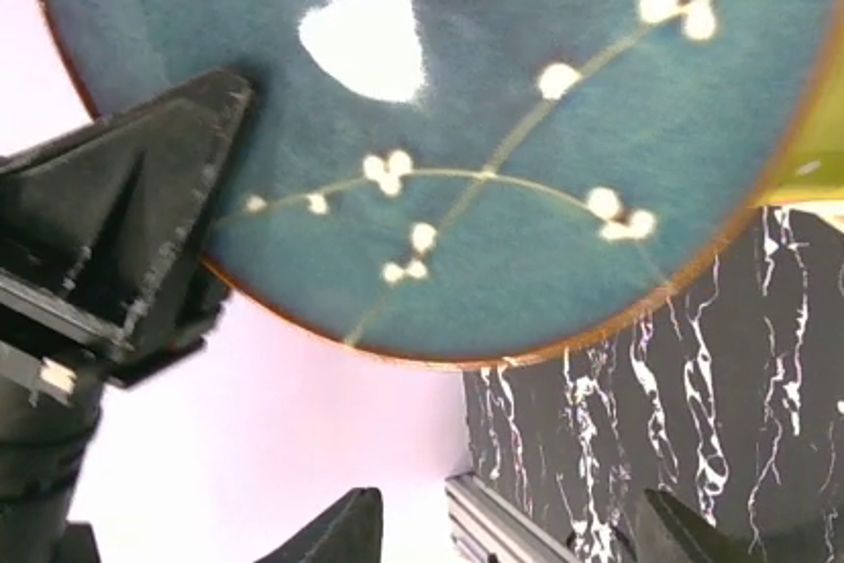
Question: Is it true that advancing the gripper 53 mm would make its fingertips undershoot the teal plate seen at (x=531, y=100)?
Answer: Yep

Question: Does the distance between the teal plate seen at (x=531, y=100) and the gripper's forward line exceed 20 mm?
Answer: Yep

